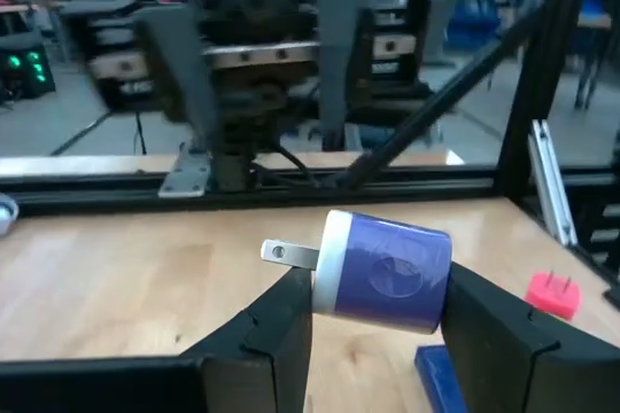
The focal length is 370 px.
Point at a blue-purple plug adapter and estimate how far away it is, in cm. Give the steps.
Position in the image: (384, 273)
Endpoints: (261, 248), (445, 283)
Size in the image = sqrt((445 - 261)^2 + (283 - 248)^2) = 187 px
Real size ≈ 5.2 cm
Depth = focal length * real size / size in the image = 370 * 5.2 / 187 = 10.3 cm
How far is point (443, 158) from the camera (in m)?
0.58
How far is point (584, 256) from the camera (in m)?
0.38
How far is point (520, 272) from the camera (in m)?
0.36
